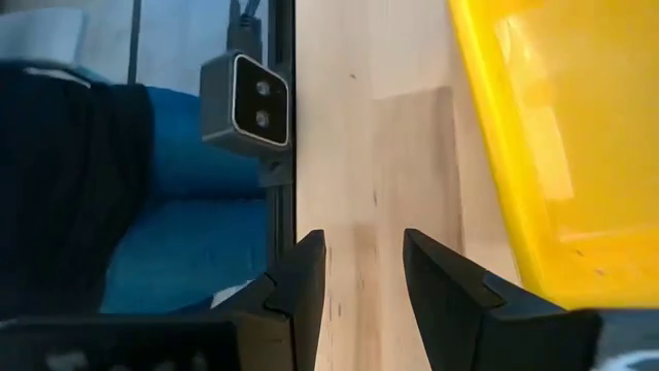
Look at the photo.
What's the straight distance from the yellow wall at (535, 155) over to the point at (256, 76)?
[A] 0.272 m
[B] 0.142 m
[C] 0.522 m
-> B
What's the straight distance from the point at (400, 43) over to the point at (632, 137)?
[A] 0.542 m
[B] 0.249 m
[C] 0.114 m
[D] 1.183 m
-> C
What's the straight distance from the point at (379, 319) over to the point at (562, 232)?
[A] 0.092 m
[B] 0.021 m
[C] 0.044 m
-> A
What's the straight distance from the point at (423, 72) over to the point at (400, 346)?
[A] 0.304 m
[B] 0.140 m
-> B
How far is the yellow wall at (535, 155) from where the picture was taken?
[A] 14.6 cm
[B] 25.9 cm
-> A
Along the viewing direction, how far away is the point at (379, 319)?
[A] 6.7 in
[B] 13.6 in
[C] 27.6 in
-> A
